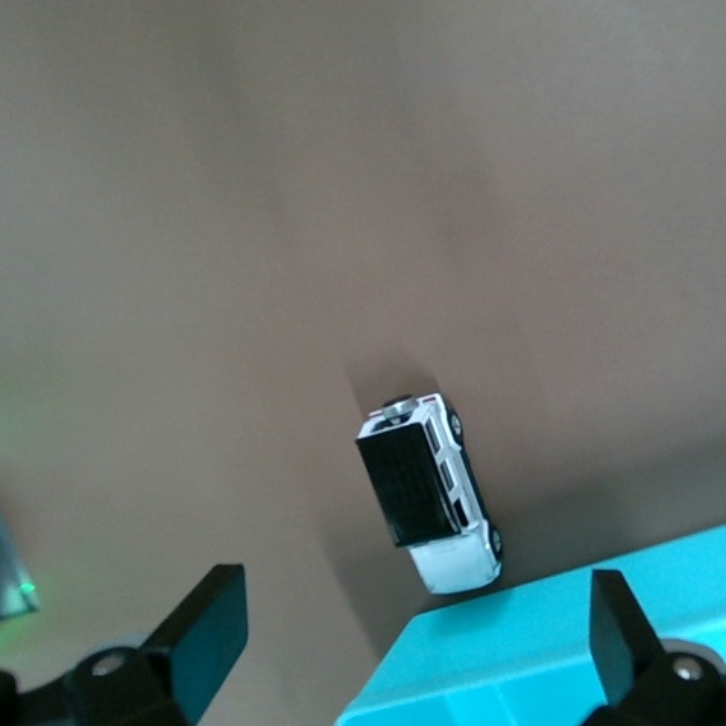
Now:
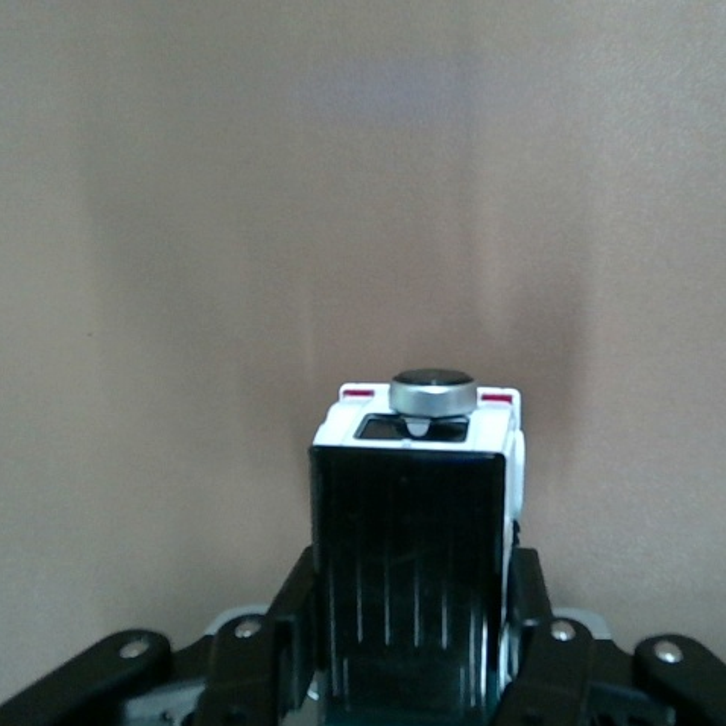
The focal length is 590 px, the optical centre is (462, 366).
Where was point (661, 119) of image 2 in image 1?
[481, 246]
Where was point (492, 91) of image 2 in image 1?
[406, 258]
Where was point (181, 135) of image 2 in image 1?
[285, 316]
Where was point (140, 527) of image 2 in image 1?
[315, 494]
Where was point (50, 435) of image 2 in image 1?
[266, 462]
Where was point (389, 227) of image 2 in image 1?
[382, 328]
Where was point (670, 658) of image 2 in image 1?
on the gripper
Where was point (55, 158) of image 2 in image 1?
[238, 341]
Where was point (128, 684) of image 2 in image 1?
on the gripper
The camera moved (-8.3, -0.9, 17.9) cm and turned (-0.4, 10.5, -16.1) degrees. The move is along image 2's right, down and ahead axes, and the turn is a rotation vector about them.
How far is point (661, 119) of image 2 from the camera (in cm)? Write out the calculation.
Match in image 1: (481, 246)
Lens distortion: small
Without the rotation = (481, 246) rotated by (0.4, -10.5, 16.1) degrees = (407, 236)
Disparity in x = 407 - 661 = -254 px
Pixels from centre = 407 - 462 = -55 px
Depth = (focal length × move right - pixels from centre × move ahead) / disparity = (590 × (-8.3) - (-55) × 17.9) / (-254) = (-4897 - (-984.5)) / (-254) = -3912.5 / (-254) = 15.4 cm
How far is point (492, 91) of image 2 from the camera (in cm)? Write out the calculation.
Match in image 1: (406, 258)
Lens distortion: small
Without the rotation = (406, 258) rotated by (0.4, -10.5, 16.1) degrees = (329, 223)
Disparity in x = 329 - 492 = -163 px
Pixels from centre = 329 - 462 = -133 px
Depth = (focal length × move right - pixels from centre × move ahead) / disparity = (590 × (-8.3) - (-133) × 17.9) / (-163) = (-4897 - (-2380.7)) / (-163) = -2516.3 / (-163) = 15.4 cm
